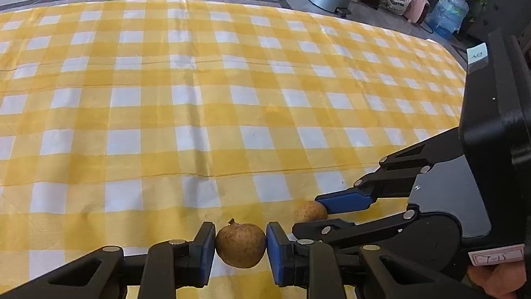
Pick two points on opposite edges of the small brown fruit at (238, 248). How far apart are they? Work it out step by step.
True size: about 2.2 cm
Opposite edges: (234, 267), (245, 224)
Apparent size = sqrt((245 - 234)^2 + (267 - 224)^2) = 44 px
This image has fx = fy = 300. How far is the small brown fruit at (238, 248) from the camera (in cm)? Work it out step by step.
Depth = focal length * true size / apparent size = 300 * 2.2 / 44 = 15.0 cm
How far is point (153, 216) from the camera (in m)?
0.219
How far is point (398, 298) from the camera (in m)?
0.062
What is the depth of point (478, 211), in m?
0.113
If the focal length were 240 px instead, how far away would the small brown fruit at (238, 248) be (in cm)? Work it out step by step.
Depth = focal length * true size / apparent size = 240 * 2.2 / 44 = 12.0 cm
